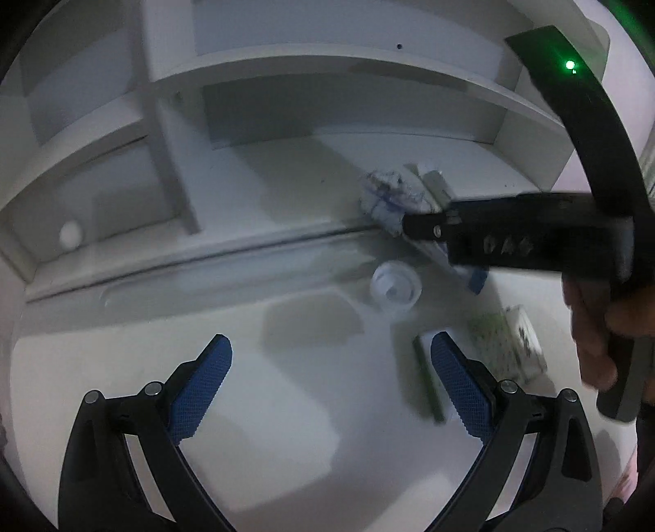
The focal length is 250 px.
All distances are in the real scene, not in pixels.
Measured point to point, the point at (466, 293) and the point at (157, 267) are 0.22 m apart.
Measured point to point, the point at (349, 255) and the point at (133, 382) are 0.16 m apart.
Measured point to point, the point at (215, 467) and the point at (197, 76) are 0.19 m apart.
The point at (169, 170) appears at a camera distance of 0.12 m.
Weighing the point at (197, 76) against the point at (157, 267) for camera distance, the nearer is the point at (197, 76).
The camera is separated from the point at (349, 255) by 0.17 m.
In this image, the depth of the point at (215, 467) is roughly 0.09 m.
